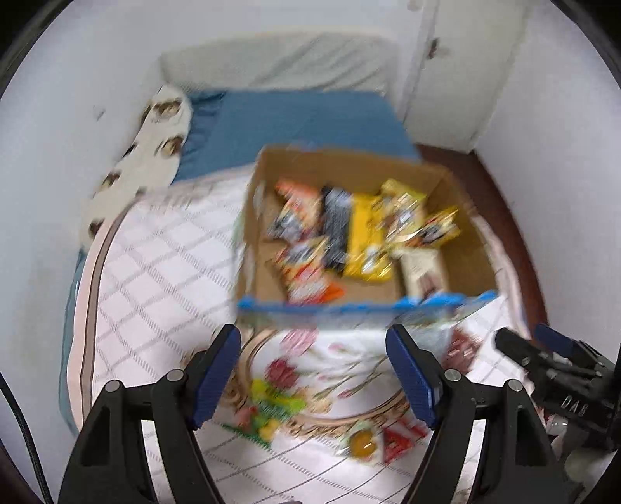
If I'm looking through this camera, how far away is the quilted cloth seen at (163, 271)?
around 29.9cm

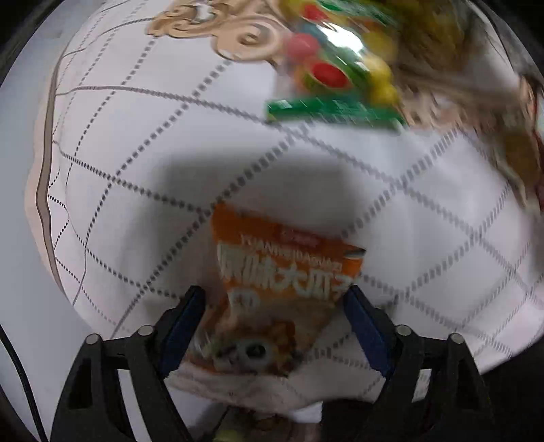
If I'm looking through this camera, how far away is the white quilted tablecloth seen at (135, 153)?
around 8.9cm

